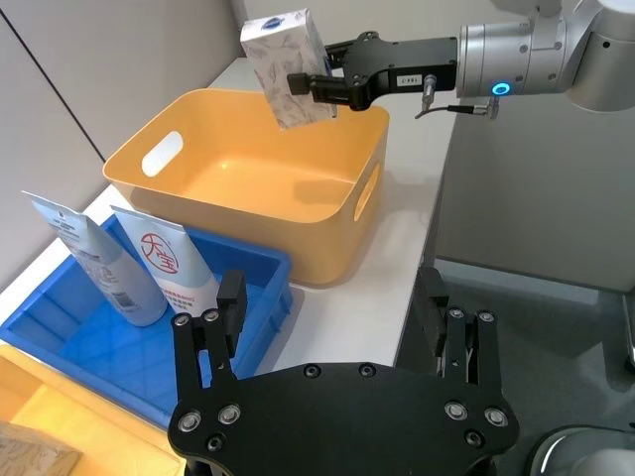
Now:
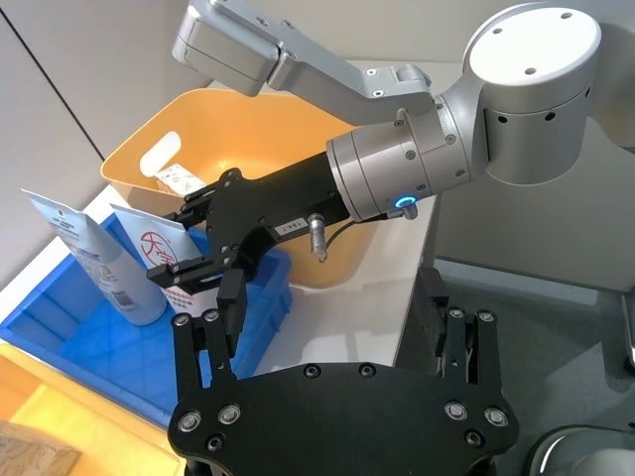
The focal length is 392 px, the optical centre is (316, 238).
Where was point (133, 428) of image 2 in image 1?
[134, 429]
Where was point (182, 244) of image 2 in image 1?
[182, 245]
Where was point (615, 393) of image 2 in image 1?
[616, 392]
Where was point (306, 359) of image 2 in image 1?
[306, 359]
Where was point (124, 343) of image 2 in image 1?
[125, 344]
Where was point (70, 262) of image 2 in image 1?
[71, 263]
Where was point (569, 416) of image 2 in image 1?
[569, 416]
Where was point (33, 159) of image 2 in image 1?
[33, 160]
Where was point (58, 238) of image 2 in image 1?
[58, 239]
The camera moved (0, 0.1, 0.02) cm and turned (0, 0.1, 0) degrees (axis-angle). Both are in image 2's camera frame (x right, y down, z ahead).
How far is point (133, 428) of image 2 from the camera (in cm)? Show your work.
In image 1: (134, 429)
Lens distortion: small
Without the rotation = (134, 429) rotated by (0, -0.1, 0) degrees = (133, 429)
Shift in y = 429 - 428 = 1 px, too small to triangulate
Estimated depth ~ 31.2 cm
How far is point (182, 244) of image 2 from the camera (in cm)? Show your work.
In image 1: (182, 245)
Lens distortion: small
Without the rotation = (182, 245) rotated by (0, -0.1, 0) degrees = (181, 245)
Shift in x = 181 - 182 = -1 px, too small to triangulate
Estimated depth ~ 28.1 cm
